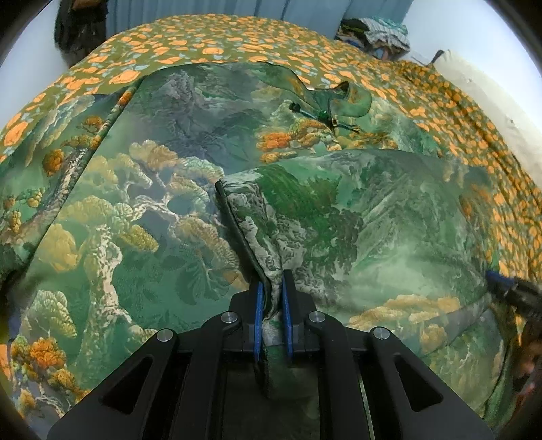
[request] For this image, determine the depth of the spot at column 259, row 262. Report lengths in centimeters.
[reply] ~9.3 cm
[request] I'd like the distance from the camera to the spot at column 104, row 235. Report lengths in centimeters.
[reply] ~7.9 cm
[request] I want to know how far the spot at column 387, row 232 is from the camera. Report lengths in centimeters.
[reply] ~11.4 cm
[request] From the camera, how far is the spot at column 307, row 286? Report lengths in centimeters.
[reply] ~9.5 cm
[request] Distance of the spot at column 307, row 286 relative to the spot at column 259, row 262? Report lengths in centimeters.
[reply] ~2.6 cm
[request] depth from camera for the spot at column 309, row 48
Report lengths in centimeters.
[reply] ~48.5 cm
